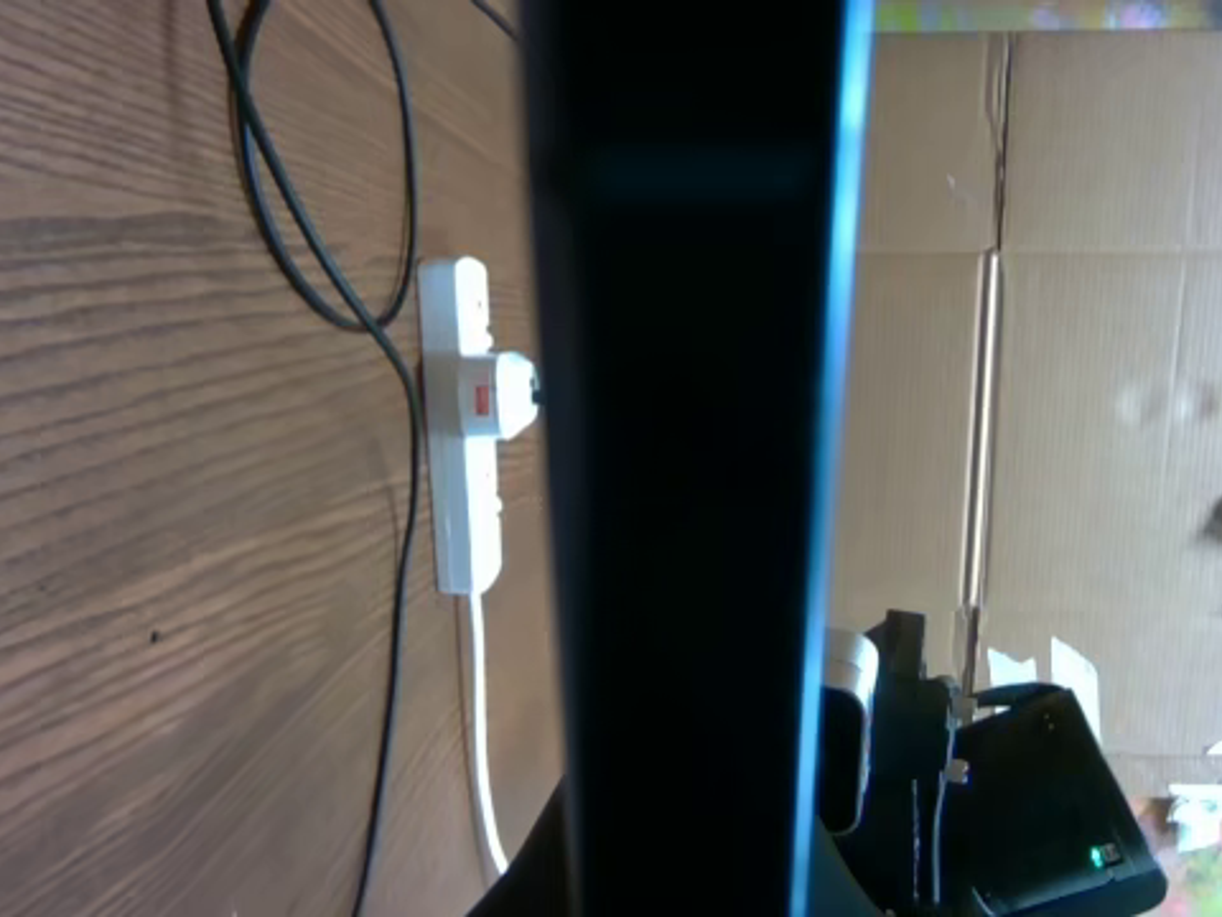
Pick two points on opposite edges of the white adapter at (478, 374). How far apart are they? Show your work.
Real size ≈ 20.3 cm
Opposite edges: (472, 257), (491, 580)
Size in the image = √((491 - 472)² + (580 - 257)²) = 324 px
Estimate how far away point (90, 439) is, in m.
0.244
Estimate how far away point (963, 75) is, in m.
0.818
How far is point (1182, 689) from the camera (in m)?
0.922
